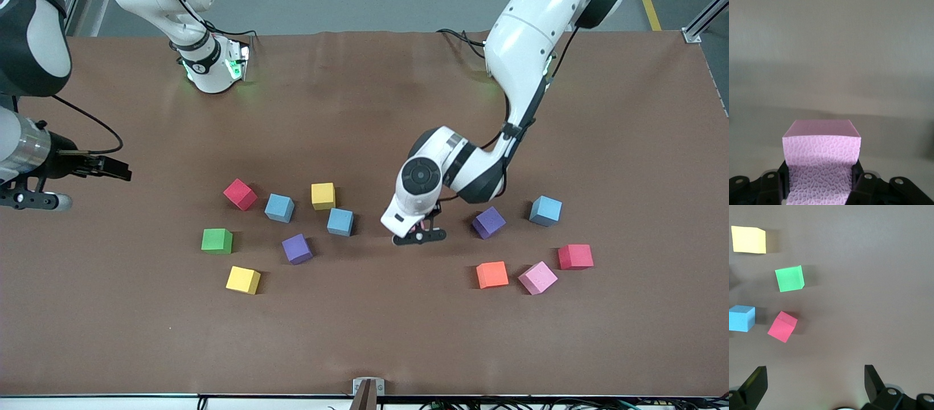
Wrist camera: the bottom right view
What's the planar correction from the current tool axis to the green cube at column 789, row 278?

Shift it 8.5 centimeters to the left and 10.7 centimeters up.

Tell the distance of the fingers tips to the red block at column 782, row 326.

I estimate 33.7 centimeters.

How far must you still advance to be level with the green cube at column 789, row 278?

About 29.0 centimeters, forward only.

